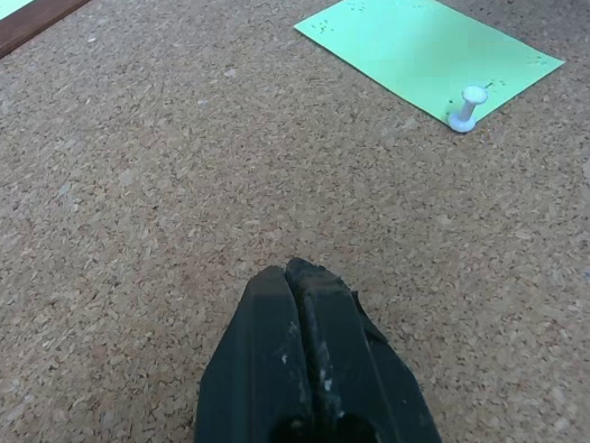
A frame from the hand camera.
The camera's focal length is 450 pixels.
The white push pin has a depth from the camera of 12.9 cm.
